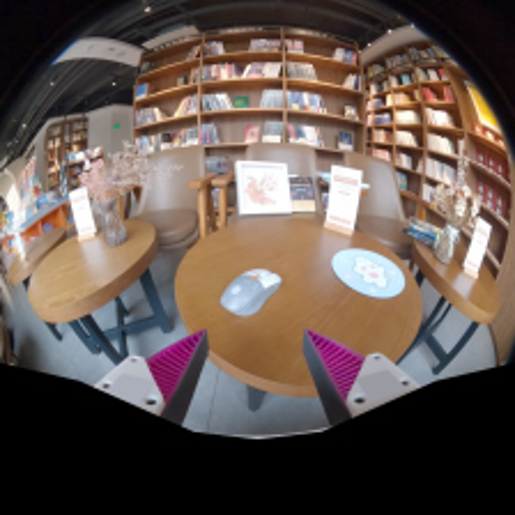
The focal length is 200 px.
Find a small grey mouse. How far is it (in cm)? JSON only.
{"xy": [244, 295], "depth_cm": 33.1}
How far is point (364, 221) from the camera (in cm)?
102.0
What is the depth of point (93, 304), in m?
0.338
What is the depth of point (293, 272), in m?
0.438
